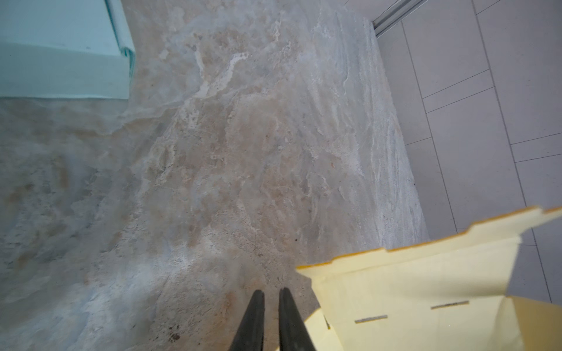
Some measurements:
Of the two, point (374, 185) and point (195, 97), the one nearest the camera is point (195, 97).
In this image, the depth of point (83, 316) is roughly 11.8 centimeters.
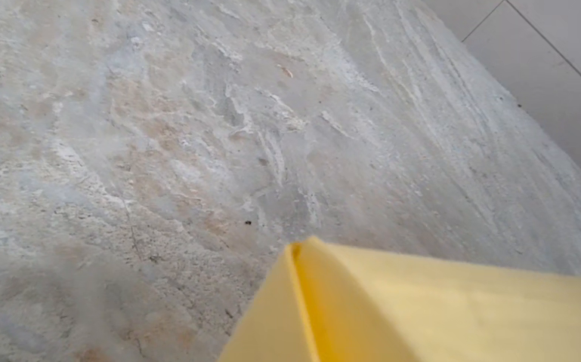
Of the two, point (152, 250) and point (319, 318), the one nearest the camera is point (319, 318).
In this image, the depth of point (345, 328) is roughly 6.5 centimeters.
